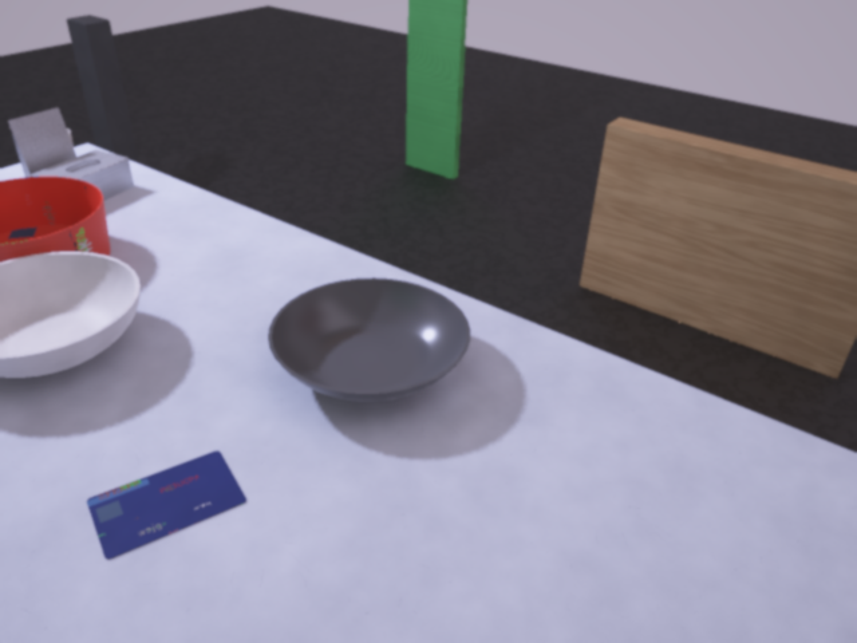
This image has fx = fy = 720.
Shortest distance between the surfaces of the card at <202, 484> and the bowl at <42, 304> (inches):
5
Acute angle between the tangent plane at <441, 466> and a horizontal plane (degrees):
0
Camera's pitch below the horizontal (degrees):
34
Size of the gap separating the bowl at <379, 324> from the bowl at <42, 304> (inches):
4
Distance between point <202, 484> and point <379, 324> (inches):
8
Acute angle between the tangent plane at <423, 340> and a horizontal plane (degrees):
31
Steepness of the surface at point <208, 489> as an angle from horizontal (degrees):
0
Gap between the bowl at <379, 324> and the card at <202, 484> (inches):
3
